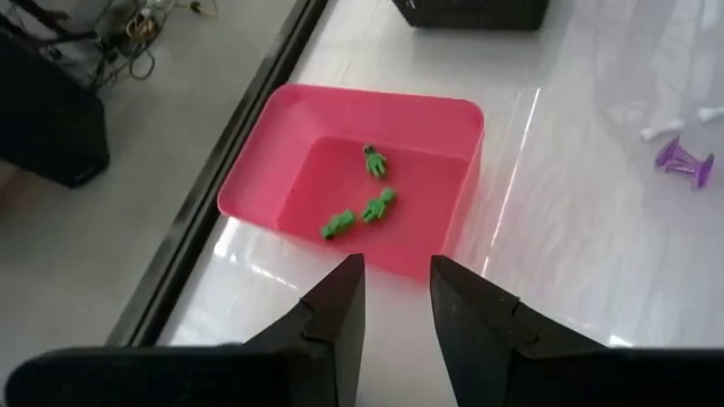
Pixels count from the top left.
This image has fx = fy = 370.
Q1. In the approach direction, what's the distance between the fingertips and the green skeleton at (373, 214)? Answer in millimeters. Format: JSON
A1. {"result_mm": 182}

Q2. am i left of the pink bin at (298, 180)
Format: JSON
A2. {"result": false}

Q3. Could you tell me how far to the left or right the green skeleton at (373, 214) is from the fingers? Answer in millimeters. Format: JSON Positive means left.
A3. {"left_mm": 4}

